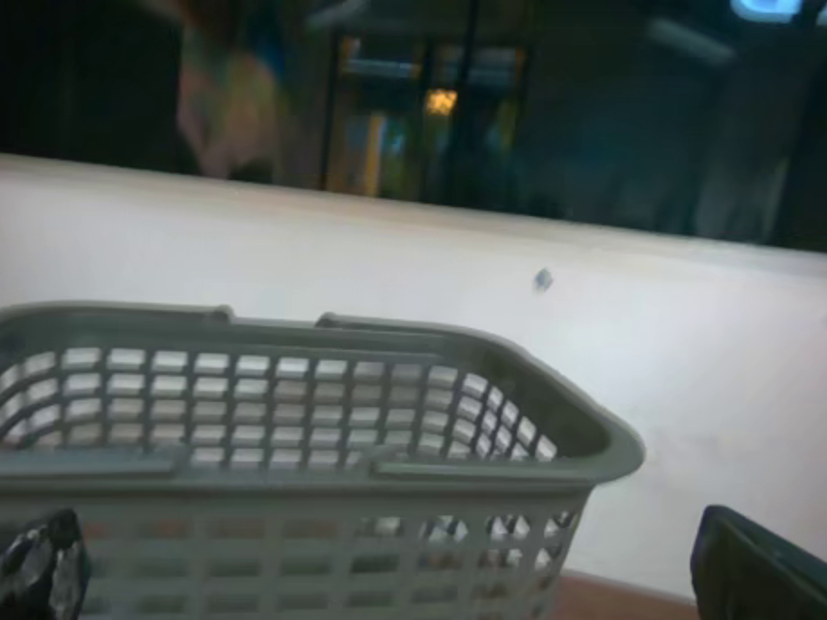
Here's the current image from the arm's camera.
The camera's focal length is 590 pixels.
Q1. lateral offset of the basket seen at (325,476) from the gripper fingers? Report lengths in cm. Round it.
A1. 3 centimeters to the left

Q2. How far does the arm still need to advance before the fingertips are even with the basket seen at (325,476)? Report lengths in cm. Round it.
A2. 15 centimeters

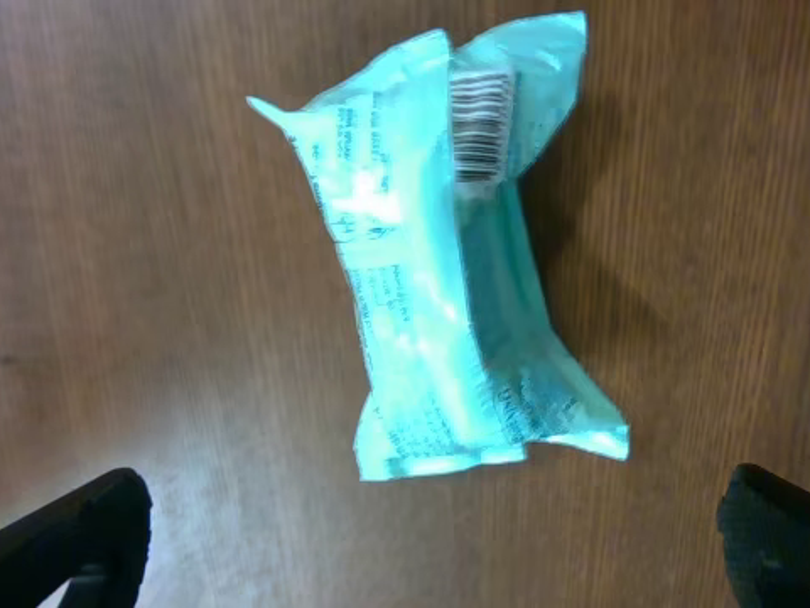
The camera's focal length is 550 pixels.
Q3. How far does the arm still need to advance before the fingertips are even with the pale green packet seen at (481,387)? Report lengths in cm. Round it.
A3. 4 centimeters

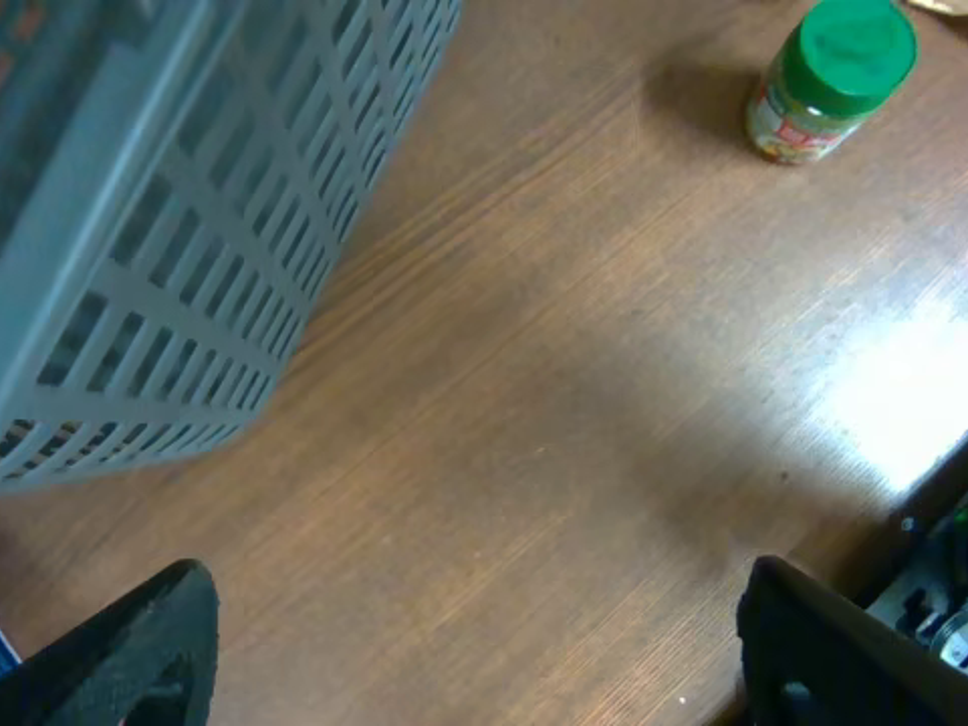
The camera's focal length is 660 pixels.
Q4. How far does the arm still need to advance before the fingertips are even with the basket seen at (124,152)? Report lengths in cm. Round it.
A4. 7 centimeters

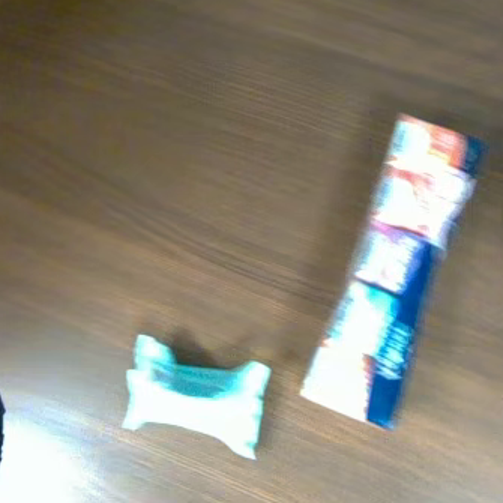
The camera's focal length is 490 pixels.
Q5. How far does the arm still need to advance before the fingertips are even with the pale green packet seen at (204,400)? Report lengths in cm. Round it.
A5. 23 centimeters

